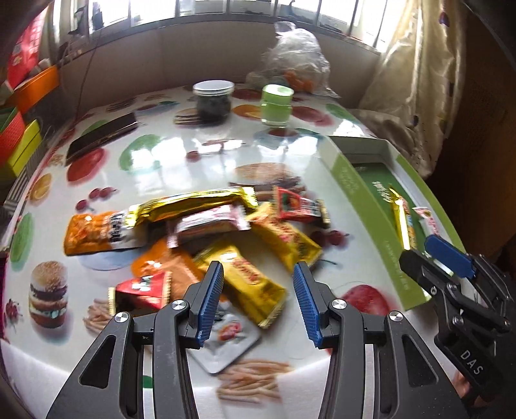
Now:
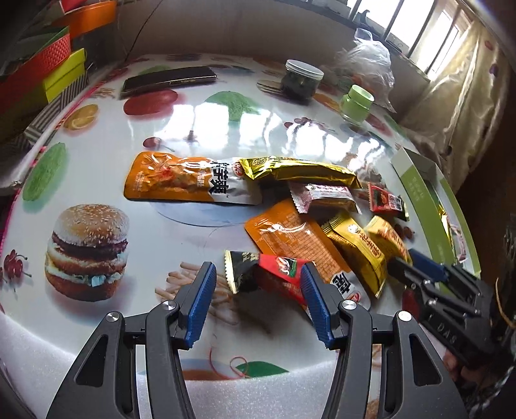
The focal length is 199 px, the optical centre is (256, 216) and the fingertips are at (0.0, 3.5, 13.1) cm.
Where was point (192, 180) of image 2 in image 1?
[98, 235]
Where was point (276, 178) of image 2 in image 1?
[153, 220]
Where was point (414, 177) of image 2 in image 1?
[344, 167]
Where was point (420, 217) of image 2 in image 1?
[359, 212]
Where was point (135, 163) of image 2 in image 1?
[69, 226]
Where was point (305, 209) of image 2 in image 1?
[176, 243]
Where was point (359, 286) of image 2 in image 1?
[240, 315]
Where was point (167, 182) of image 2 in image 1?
[85, 239]
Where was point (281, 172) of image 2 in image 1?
[156, 213]
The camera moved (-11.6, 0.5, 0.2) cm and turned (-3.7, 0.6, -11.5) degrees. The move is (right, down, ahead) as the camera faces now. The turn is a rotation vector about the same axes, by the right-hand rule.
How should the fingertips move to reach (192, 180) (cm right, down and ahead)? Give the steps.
Same point in image 1: (98, 235)
Lens distortion: too large to triangulate
Estimated depth ≈ 15.7 cm
Right of the camera ≈ -5.3 cm
Down from the camera ≈ -3.0 cm
Offset = (right, down, depth) - fingertips = (-5.3, -3.0, 15.7) - (0.0, 3.5, 13.1) = (-5.3, -6.5, 2.6) cm
If I closed now, would that point be between the fingertips? no
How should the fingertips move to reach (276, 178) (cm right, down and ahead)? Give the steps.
Same point in image 1: (153, 220)
Lens distortion: too large to triangulate
Estimated depth ≈ 17.0 cm
Right of the camera = (x - centre x) · depth / focal length = (276 - 256) · 17.0 / 199 = 1.7 cm
Down from the camera = (y - centre y) · depth / focal length = (178 - 216) · 17.0 / 199 = -3.2 cm
Offset = (right, down, depth) - fingertips = (1.7, -3.2, 17.0) - (0.0, 3.5, 13.1) = (1.7, -6.7, 3.9) cm
If I closed now, would that point be between the fingertips? no
